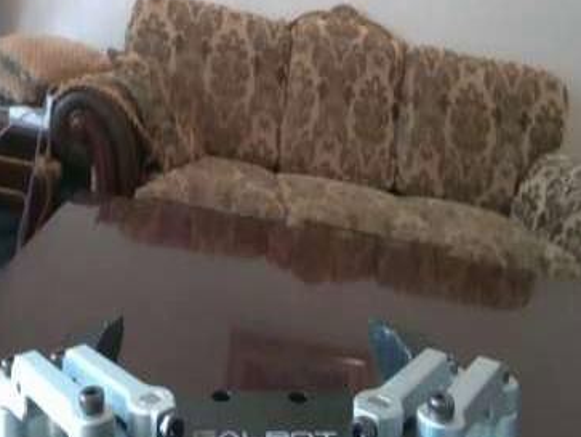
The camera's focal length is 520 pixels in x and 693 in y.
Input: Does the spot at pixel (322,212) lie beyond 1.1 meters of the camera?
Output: yes
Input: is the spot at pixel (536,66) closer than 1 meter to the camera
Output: no
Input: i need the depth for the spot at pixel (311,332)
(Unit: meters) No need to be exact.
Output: approximately 0.97 meters
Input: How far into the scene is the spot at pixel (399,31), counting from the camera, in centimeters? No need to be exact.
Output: approximately 272 centimeters
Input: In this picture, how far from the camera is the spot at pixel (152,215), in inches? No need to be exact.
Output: approximately 53 inches
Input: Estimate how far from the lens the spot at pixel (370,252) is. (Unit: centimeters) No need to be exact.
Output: approximately 144 centimeters
